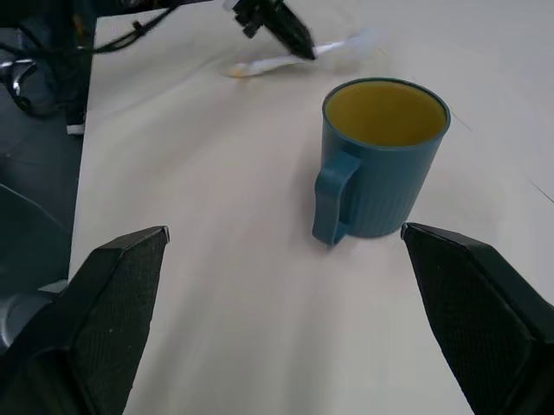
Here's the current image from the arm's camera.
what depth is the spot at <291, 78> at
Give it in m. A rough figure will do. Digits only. 0.40
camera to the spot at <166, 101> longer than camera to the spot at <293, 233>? yes
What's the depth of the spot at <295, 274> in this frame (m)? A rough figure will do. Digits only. 0.25
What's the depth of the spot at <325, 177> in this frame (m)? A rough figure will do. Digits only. 0.20
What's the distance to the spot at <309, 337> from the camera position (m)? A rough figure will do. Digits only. 0.22
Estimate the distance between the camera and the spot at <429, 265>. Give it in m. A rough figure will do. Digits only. 0.09
